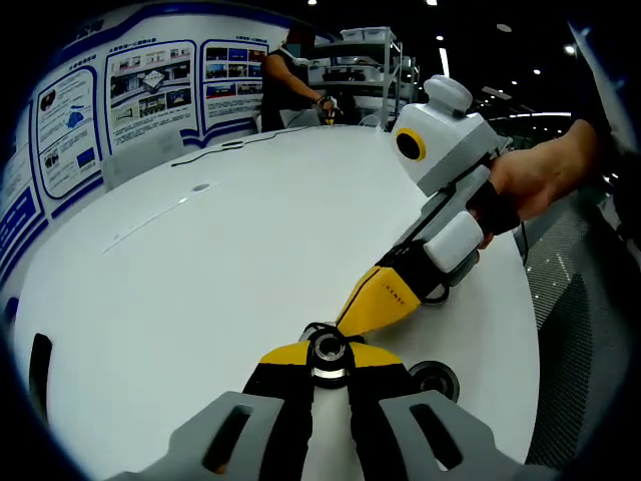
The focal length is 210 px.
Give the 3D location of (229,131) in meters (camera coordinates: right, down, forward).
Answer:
(-1.091, -1.299, 1.995)

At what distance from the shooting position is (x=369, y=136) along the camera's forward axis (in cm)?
93.6

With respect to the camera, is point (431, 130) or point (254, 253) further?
point (254, 253)

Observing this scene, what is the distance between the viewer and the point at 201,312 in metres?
0.158

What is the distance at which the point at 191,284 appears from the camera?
0.599 feet

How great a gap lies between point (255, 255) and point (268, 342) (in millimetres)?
105

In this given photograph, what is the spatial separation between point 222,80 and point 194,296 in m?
2.472

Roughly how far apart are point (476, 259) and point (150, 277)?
12.10 inches

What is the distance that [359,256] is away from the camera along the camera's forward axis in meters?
0.224

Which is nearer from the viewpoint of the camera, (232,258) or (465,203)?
(465,203)

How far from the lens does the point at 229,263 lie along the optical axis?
0.209 meters

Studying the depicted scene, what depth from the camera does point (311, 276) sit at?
0.653 feet

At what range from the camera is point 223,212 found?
0.297m

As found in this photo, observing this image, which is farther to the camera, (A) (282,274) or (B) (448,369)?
(A) (282,274)

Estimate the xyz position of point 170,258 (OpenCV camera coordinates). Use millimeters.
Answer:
(-191, 16, 211)

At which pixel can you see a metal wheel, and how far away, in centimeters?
(327,346), 12.9 centimeters

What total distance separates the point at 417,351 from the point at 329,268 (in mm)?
114

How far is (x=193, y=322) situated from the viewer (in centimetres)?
14.8
